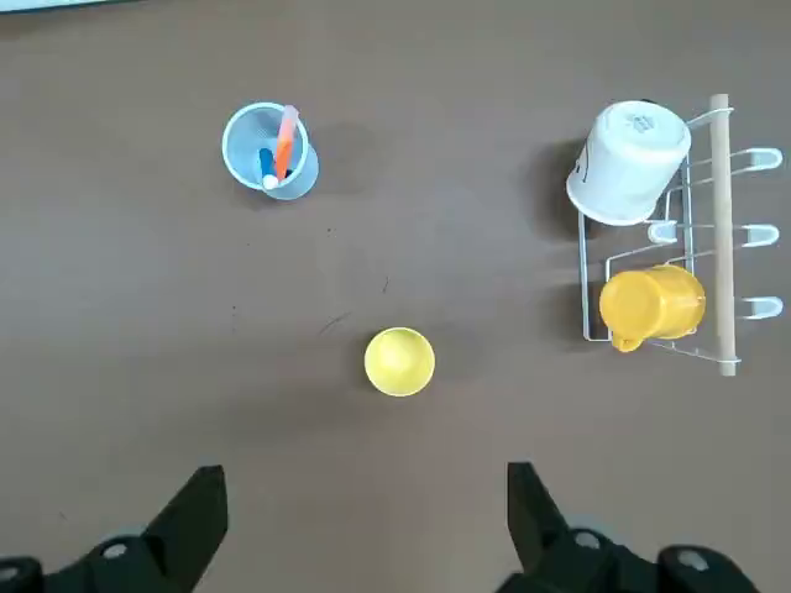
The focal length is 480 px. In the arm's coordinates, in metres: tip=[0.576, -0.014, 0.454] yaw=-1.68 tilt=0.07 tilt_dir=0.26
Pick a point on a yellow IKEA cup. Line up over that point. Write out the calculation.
Yellow IKEA cup: pixel (658, 302)
Going straight down, the gripper lands at: (400, 329)
Error right in the image ≈ 0.238 m
Error up in the image ≈ 0.036 m
Image right, in the arm's axes = (cos(yaw), sin(yaw)) = (cos(-1.68), sin(-1.68)) = (-0.109, -0.994)
Image up, in the arm's axes = (-sin(yaw), cos(yaw)) = (0.994, -0.109)
Move = error right × image right + error up × image up = 0.238 × (-0.109, -0.994) + 0.036 × (0.994, -0.109) = (0.010, -0.240) m
Goal = tip + move = (0.576, -0.014) + (0.010, -0.240) = (0.586, -0.254) m
Distance to move = √(0.010² + (-0.240)²) = 0.240 m
Already lined up (within 0.02 m)? 0.240 ≥ 0.02, so no
